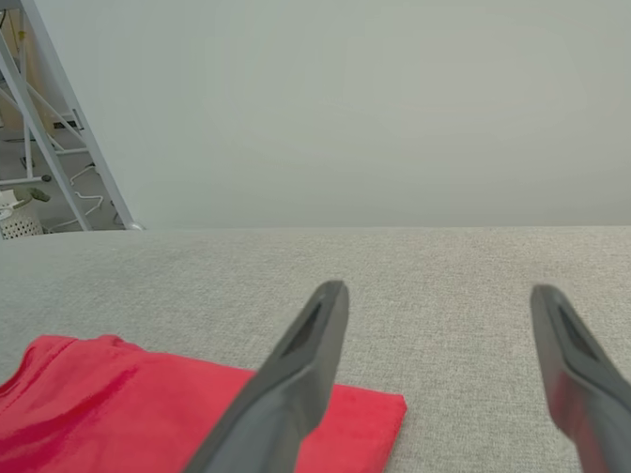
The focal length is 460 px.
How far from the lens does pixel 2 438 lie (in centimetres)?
24.4

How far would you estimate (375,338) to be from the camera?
30.7 cm

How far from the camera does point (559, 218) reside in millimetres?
593

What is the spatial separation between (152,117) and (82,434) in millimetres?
638

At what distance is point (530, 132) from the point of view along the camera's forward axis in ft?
1.826

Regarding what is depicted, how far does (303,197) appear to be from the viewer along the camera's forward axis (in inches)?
30.10

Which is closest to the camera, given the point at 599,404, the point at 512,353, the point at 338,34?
the point at 599,404

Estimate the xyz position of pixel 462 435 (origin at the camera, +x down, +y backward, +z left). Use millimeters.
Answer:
(103, -224, -74)

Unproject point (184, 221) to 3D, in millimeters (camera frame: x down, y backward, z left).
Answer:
(-27, -904, 228)

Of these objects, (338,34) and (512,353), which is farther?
(338,34)

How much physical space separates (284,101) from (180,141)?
212 millimetres

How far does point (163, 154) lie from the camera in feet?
2.759

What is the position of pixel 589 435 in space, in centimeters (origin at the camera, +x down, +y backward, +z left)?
(3.2, -6.6, -4.3)

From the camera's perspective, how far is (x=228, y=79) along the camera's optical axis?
714mm

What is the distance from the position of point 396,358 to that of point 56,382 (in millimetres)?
187

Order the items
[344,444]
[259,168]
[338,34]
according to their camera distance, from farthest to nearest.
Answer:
[259,168], [338,34], [344,444]

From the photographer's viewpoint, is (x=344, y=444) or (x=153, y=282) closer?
(x=344, y=444)

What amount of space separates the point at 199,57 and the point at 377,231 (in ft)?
1.366

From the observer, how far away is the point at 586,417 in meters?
0.068

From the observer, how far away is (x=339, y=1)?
587 millimetres

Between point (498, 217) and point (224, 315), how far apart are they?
0.428 meters

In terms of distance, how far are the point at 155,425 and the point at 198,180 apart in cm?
62.7

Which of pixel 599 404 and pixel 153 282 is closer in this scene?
pixel 599 404
